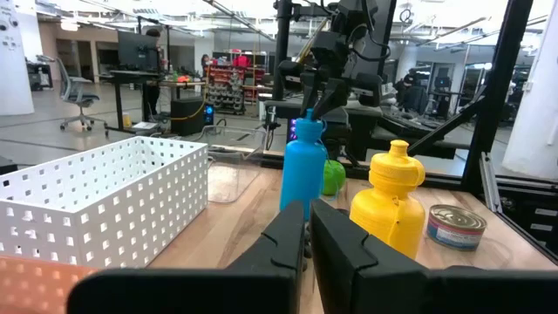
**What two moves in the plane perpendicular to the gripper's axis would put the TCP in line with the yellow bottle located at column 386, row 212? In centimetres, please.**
The alignment correction needed for the yellow bottle located at column 386, row 212 in the gripper's frame is 8.7 cm right and 8.1 cm down.

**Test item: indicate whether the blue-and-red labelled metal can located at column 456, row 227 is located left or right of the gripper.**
It's right for the blue-and-red labelled metal can located at column 456, row 227.

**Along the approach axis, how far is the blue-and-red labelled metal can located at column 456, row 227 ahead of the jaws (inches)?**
11.3 in or so.

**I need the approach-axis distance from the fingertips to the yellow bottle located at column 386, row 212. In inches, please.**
That'd be 5.3 in.

